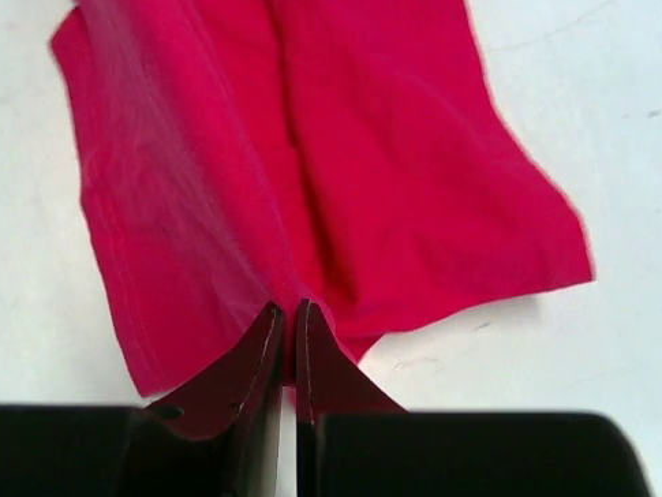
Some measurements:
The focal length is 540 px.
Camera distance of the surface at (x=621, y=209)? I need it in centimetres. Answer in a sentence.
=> Relative to the camera, the surface at (x=621, y=209) sits at a depth of 30.8 cm.
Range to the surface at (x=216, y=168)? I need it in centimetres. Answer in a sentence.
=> Looking through the camera, the surface at (x=216, y=168) is about 15.5 cm away.
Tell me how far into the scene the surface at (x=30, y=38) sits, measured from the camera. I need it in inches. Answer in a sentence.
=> Seen from the camera, the surface at (x=30, y=38) lies at a depth of 10.5 in.
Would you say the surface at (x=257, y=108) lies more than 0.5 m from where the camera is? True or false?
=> False.
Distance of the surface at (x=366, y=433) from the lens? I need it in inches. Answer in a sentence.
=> Looking through the camera, the surface at (x=366, y=433) is about 1.3 in away.
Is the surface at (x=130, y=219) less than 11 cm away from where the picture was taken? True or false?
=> False.
